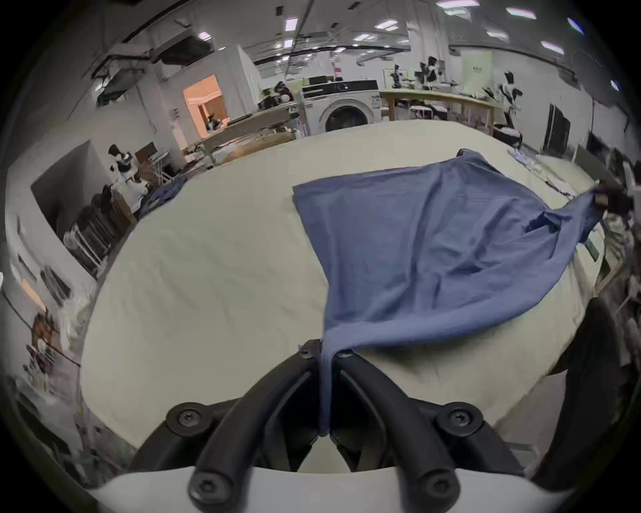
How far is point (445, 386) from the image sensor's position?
0.482 feet

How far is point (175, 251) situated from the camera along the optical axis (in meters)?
0.393

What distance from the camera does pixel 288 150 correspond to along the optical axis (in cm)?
75.2

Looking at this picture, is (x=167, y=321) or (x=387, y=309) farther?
(x=167, y=321)

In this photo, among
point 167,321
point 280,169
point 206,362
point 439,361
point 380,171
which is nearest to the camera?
point 439,361

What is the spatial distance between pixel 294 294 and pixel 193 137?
6708 mm

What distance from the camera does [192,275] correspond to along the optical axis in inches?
12.77

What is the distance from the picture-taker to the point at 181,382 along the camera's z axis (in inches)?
7.43

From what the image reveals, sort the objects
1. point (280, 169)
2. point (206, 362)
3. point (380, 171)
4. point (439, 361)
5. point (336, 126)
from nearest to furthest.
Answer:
point (439, 361) → point (206, 362) → point (380, 171) → point (280, 169) → point (336, 126)

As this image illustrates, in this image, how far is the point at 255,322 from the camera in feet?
0.792

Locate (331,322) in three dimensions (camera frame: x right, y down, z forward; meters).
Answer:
(0.012, 0.078, 0.219)

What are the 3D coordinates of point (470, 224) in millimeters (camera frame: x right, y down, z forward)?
(266, -58, 267)

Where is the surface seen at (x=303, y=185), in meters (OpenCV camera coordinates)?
(-0.040, -0.162, 0.410)

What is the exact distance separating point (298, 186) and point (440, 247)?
318mm

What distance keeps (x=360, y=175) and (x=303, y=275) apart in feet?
0.906

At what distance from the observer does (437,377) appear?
0.156 m

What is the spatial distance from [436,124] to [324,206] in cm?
107.0

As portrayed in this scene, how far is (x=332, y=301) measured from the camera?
0.237 metres

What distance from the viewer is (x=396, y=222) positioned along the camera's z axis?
0.981 ft

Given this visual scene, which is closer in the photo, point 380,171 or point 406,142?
point 380,171

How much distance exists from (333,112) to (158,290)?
57.85 inches

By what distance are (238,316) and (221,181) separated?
620 millimetres
